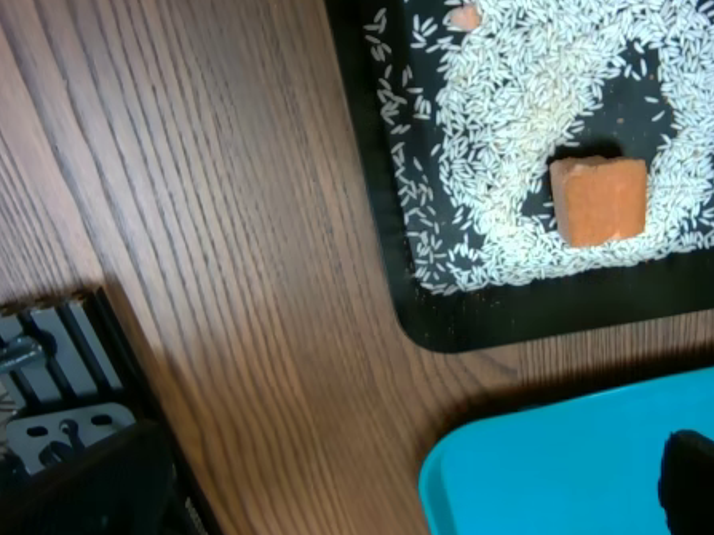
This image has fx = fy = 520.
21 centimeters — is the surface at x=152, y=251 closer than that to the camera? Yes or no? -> No
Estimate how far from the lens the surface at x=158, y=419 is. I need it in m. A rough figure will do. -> 0.31 meters
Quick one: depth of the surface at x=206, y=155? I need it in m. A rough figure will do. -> 0.25 meters
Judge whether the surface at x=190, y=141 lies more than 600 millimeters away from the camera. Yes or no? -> No
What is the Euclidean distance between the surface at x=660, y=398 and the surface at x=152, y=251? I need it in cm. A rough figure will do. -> 29 centimeters
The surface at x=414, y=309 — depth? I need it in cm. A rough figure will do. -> 27 centimeters
